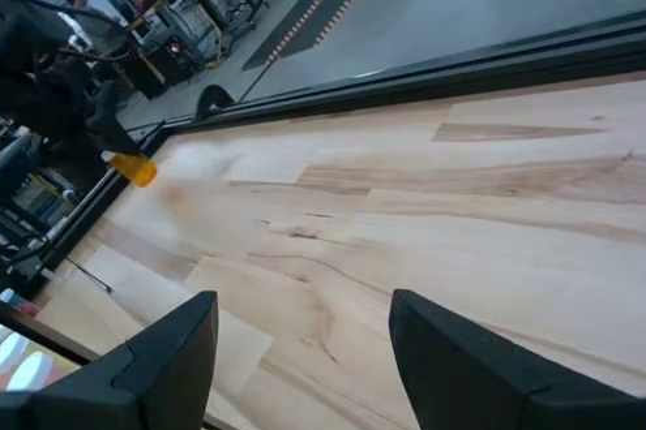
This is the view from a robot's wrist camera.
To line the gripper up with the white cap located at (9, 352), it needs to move 16.9 centimeters left.
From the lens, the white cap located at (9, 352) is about 26.0 centimeters away.
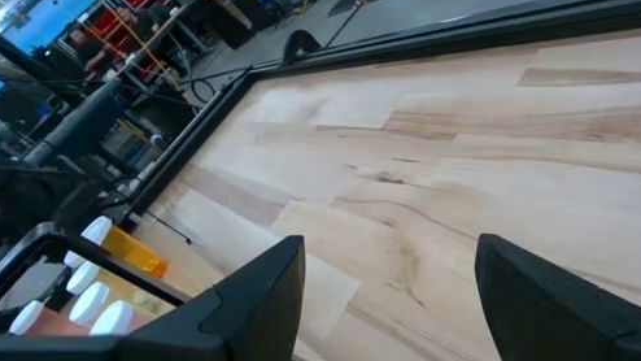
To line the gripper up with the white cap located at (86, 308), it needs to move 17.3 centimeters left.
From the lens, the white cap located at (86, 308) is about 25.5 centimeters away.
